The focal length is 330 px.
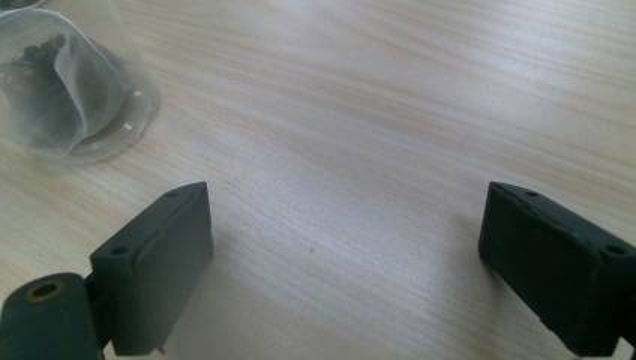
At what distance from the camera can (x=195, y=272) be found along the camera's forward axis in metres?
0.082

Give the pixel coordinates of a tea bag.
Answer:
[53,96]

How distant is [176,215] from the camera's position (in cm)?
7.3

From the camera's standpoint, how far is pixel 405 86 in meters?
0.136

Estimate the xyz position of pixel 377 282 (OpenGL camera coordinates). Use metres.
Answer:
(0.019, -0.031, -0.100)

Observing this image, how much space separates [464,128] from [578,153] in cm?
4.2

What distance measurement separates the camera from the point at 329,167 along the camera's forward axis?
4.66 inches

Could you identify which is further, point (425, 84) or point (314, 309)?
point (425, 84)

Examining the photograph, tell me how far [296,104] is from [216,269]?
7.0 cm

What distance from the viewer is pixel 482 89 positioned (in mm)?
135

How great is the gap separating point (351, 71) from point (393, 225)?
7.1 centimetres

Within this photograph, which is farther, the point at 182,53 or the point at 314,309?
the point at 182,53

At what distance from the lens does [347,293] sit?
98 millimetres

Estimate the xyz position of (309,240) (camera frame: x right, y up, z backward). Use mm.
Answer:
(-2, -19, -106)

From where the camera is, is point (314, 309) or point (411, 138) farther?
point (411, 138)

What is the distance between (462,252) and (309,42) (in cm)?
10.9

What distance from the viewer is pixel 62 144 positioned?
11.9 centimetres

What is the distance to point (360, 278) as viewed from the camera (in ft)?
0.329
